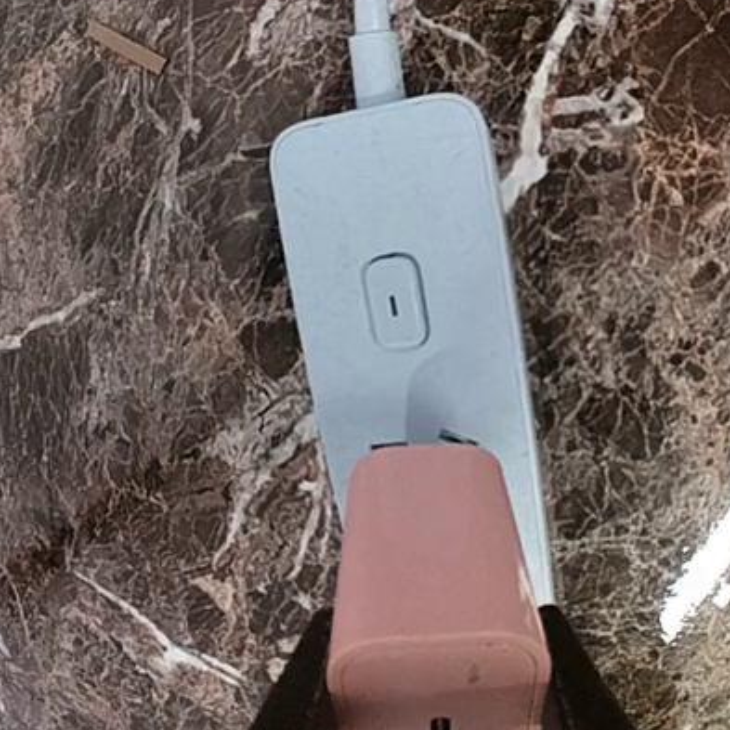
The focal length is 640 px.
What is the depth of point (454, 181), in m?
0.116
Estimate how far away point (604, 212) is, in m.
0.139
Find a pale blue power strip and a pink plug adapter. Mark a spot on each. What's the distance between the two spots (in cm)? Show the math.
Pale blue power strip: at (402, 327), depth ≈ 12.2 cm
Pink plug adapter: at (433, 597), depth ≈ 7.4 cm
Gap across the image ≈ 3.3 cm
Depth gap = 12.2 - 7.4 = 4.8 cm
Distance = √(gap across the image² + depth gap²) = √(3.3² + 4.8²) = 5.8 cm
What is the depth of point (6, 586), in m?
0.201
